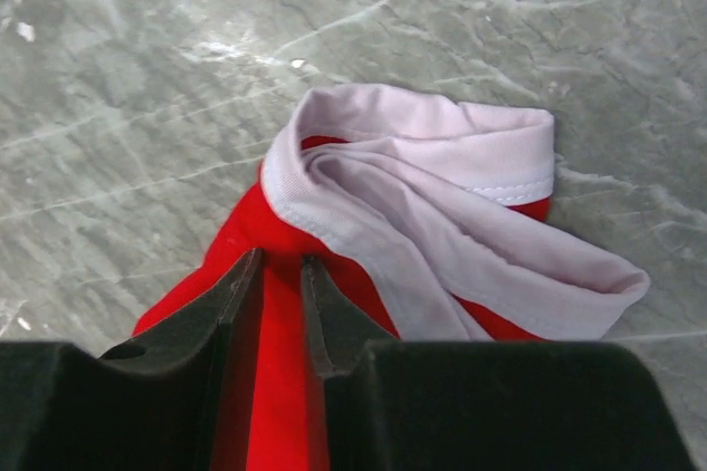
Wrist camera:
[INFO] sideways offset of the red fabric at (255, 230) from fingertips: 7 mm to the left
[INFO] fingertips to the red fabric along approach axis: 7 mm
